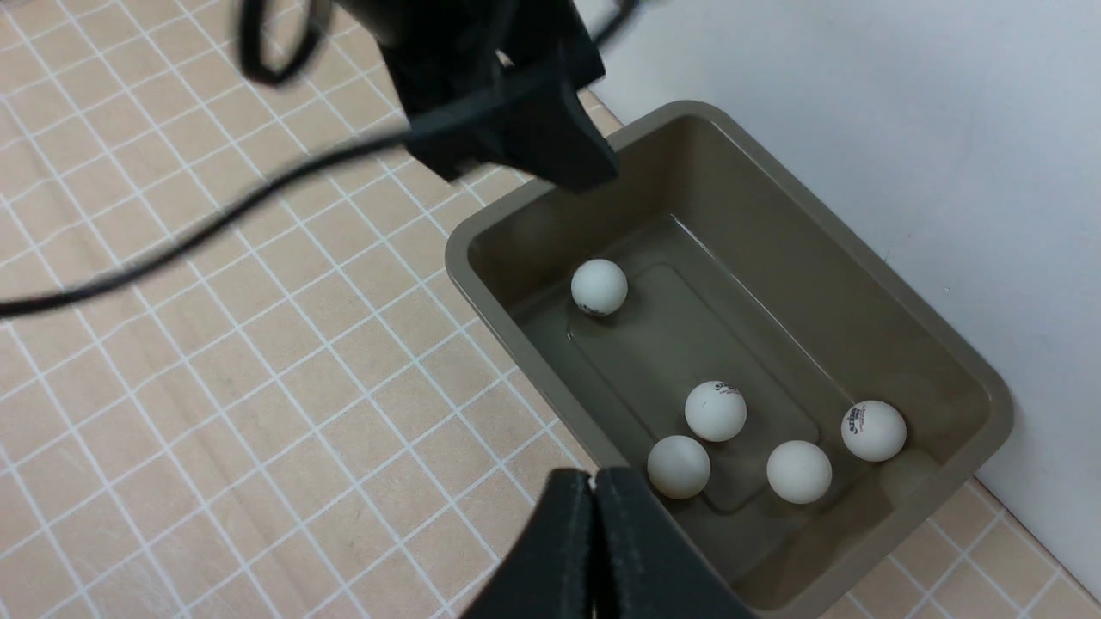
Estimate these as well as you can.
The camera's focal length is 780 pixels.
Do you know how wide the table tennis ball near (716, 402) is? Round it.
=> Something like 4 centimetres.
